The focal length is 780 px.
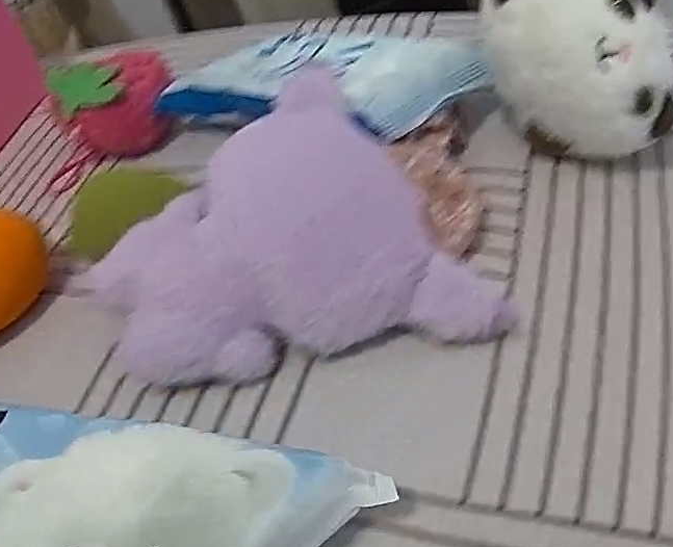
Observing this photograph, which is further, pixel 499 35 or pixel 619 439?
pixel 499 35

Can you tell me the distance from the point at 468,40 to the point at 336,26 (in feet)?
0.237

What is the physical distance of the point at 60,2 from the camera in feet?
4.022

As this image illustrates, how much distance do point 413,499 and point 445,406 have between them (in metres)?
0.029

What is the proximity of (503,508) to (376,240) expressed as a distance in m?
0.077

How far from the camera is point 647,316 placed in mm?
212

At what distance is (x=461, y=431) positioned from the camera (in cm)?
19.5

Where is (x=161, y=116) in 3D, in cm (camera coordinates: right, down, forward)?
(-7.1, -6.8, 32.2)

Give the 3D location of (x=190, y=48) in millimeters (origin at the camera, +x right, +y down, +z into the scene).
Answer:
(-72, -123, 402)

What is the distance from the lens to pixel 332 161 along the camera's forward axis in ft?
0.700

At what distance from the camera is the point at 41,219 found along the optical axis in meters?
0.312

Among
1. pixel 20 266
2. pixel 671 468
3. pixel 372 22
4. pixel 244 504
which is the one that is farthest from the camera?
pixel 372 22

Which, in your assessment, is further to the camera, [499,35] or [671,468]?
[499,35]

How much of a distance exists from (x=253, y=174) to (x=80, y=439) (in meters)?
0.088

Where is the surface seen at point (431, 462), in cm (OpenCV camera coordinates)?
(2.5, 4.6, 19.0)

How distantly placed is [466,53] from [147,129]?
0.135 m

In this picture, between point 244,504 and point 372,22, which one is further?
point 372,22

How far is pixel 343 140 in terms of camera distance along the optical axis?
21.5 centimetres

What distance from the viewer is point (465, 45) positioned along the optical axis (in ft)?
0.935

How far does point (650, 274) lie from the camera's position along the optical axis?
0.223 meters

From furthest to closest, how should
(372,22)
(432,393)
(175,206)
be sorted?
(372,22)
(175,206)
(432,393)

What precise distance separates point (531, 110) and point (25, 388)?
0.193 meters

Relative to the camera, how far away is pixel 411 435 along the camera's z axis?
197 mm
